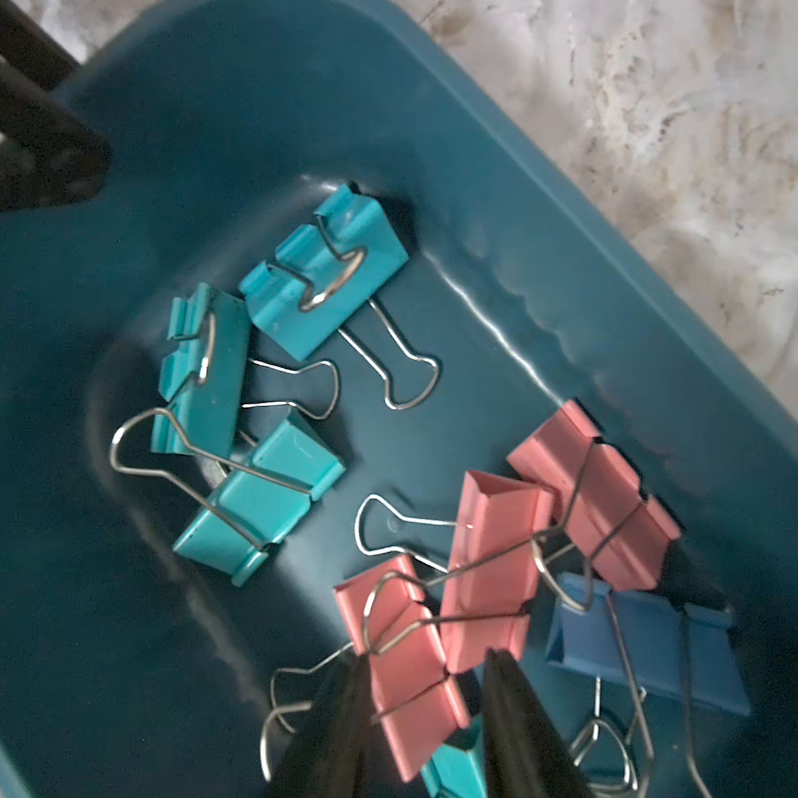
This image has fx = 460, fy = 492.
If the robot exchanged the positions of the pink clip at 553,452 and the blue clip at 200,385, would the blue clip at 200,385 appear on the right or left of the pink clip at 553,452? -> right
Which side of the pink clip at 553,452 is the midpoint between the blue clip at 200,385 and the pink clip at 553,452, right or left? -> left
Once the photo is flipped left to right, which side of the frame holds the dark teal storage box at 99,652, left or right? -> right
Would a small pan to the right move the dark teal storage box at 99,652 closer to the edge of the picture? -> yes
